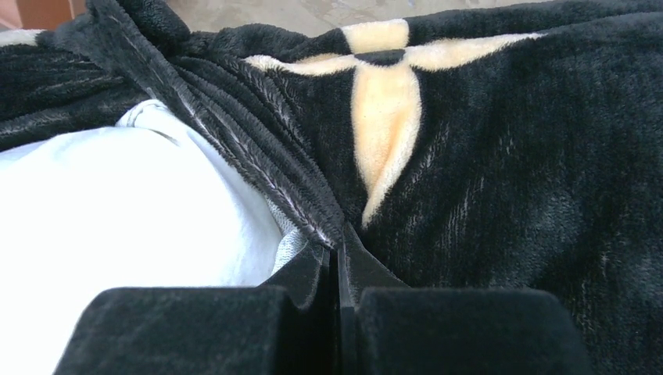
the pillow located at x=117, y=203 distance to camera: 4.8 inches
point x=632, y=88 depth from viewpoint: 5.0 inches
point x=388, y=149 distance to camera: 5.4 inches
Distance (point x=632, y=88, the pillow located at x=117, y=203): 7.8 inches
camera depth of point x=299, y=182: 5.0 inches
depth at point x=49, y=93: 5.9 inches
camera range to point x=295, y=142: 5.5 inches
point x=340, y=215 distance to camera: 4.9 inches
